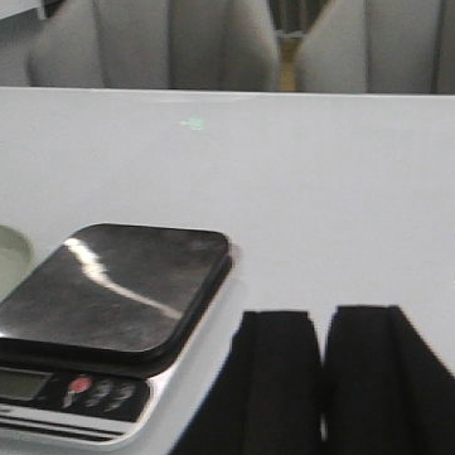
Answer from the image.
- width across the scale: 19.6 centimetres
